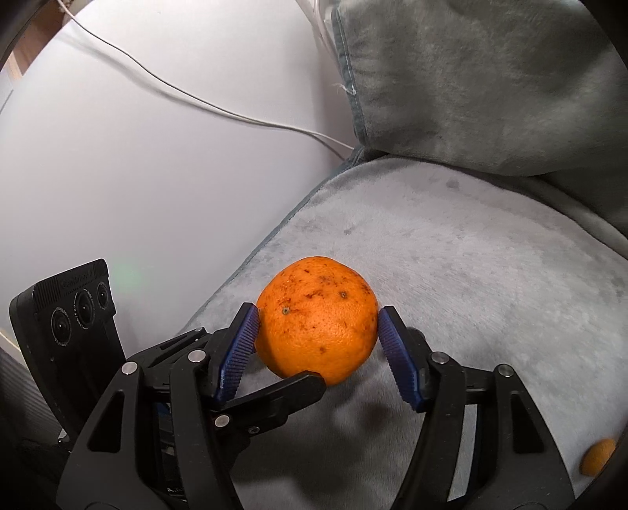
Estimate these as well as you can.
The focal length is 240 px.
Input: how far away is the grey blanket at (471, 274) from the camera in this shot
Tell me briefly.
Output: It's 0.147 meters away.
Input: How far does the camera sit from the point at (294, 384)? Tell me briefly.
Output: Close to 0.088 meters.
Input: Which is farther out, the point at (214, 291) or the point at (521, 214)? Tell me briefly.
Output: The point at (214, 291) lies farther out.
Input: Is the point at (422, 299) less than 0.3 meters away from where the picture was taken?
Output: yes
Input: is the point at (479, 346) further away than 0.05 meters from cam
Output: yes
Input: I'd like the distance from the camera to the point at (307, 435). Tell me briefly.
Output: 0.131 meters, roughly.
